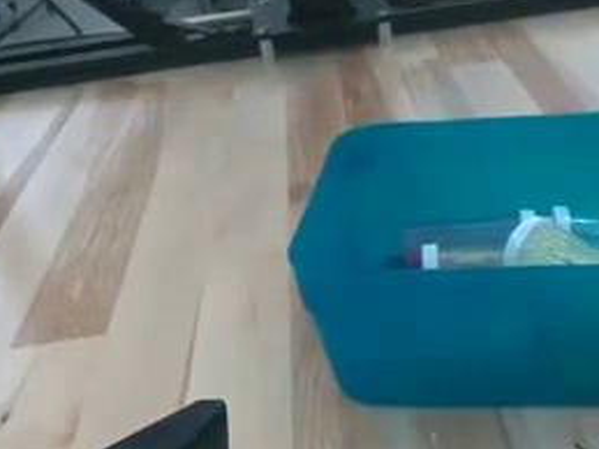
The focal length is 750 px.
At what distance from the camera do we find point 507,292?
24.0 centimetres

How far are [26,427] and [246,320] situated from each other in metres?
0.103

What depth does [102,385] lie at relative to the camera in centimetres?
33.1

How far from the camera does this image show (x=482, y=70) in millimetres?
585

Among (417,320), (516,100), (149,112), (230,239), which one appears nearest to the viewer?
(417,320)

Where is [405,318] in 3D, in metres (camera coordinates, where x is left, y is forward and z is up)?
(-0.037, 0.257, -0.033)

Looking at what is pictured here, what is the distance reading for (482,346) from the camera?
257mm

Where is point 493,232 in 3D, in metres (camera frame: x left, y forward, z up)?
(-0.085, 0.323, -0.004)

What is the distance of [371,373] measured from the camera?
0.277 meters

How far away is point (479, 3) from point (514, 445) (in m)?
0.513

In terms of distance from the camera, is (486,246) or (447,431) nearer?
(447,431)

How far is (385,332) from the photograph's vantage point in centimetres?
26.3

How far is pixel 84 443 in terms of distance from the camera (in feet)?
0.986

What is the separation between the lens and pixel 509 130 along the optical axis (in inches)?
12.99

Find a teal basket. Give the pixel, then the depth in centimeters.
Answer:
(565, 341), 24.7 centimeters

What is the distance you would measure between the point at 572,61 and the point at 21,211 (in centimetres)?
40.8

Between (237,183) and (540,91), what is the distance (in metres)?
0.227

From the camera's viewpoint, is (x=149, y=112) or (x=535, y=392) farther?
(x=149, y=112)
